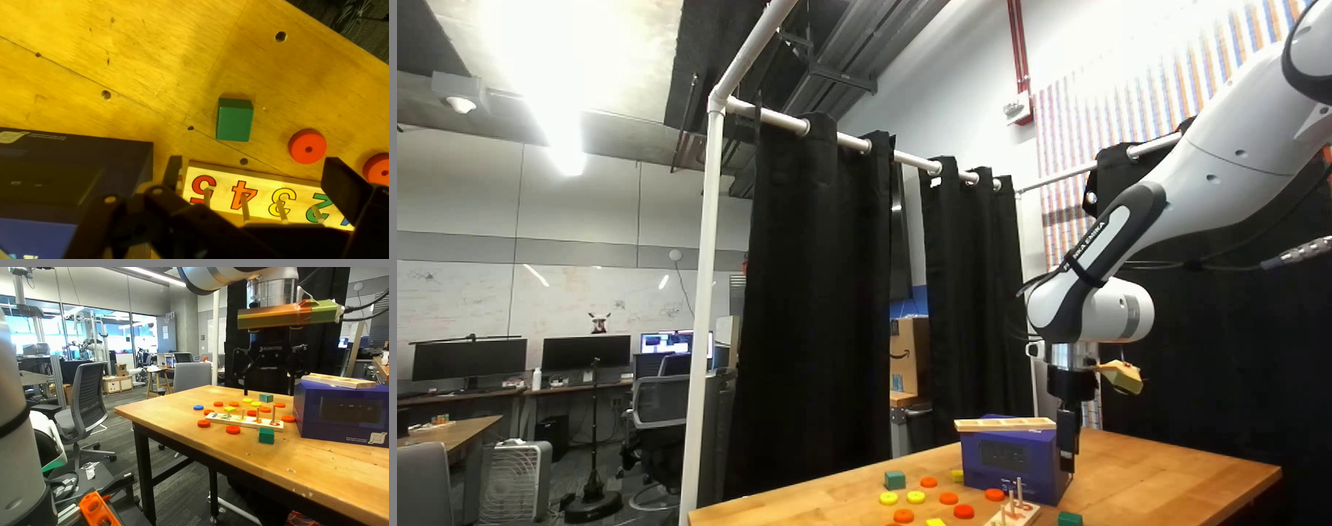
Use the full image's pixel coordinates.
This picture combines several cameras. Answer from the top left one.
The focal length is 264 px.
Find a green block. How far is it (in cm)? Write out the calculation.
Position in the image: (235, 120)
Opposite edges: (233, 141), (236, 99)
Size in pixels = √((236 - 233)² + (141 - 99)²) = 42 px
Physical size ≈ 4.0 cm
Depth = focal length × physical size / size in pixels = 264 × 4.0 / 42 = 25.1 cm
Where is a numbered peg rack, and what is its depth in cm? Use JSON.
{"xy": [262, 201], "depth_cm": 29.5}
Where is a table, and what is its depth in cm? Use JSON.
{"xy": [146, 47], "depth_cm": 24.0}
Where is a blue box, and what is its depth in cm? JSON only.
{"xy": [44, 194], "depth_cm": 19.3}
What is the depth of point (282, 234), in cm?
9.2
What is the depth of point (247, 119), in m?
0.240
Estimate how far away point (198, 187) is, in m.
0.290
